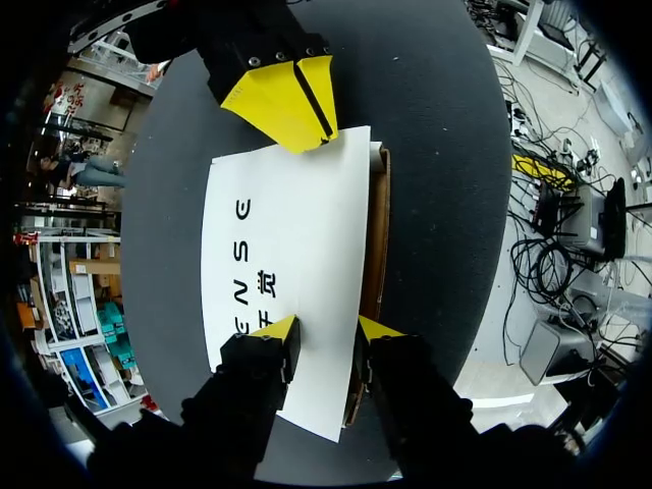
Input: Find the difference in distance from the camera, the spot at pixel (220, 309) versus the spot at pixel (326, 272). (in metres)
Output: about 0.040 metres
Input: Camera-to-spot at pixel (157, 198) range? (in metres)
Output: about 0.257 metres
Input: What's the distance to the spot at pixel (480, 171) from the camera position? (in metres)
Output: about 0.122 metres
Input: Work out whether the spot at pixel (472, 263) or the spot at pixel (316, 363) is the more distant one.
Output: the spot at pixel (472, 263)
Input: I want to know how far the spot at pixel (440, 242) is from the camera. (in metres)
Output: about 0.134 metres
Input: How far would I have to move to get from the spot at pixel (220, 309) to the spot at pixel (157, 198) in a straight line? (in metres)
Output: about 0.252 metres
